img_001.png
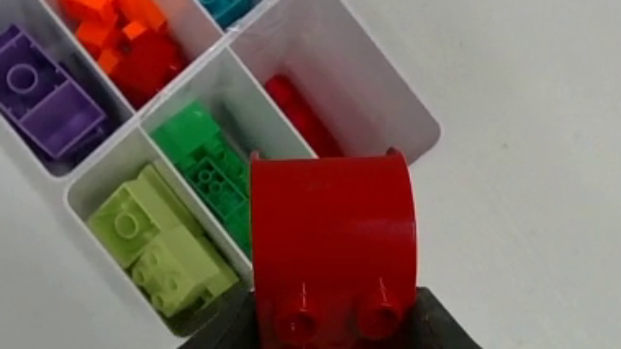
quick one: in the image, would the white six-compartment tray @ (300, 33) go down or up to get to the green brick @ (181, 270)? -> Down.
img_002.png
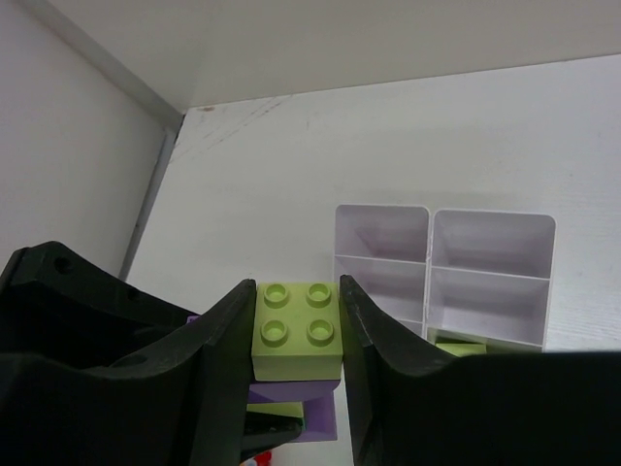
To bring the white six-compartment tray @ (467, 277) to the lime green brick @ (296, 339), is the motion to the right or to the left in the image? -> Left.
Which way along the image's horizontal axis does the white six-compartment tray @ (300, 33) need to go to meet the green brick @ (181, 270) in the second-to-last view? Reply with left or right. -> Left.
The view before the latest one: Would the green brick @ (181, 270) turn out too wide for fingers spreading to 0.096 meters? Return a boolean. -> False
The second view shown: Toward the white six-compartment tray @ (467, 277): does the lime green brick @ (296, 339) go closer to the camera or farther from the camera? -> Farther.
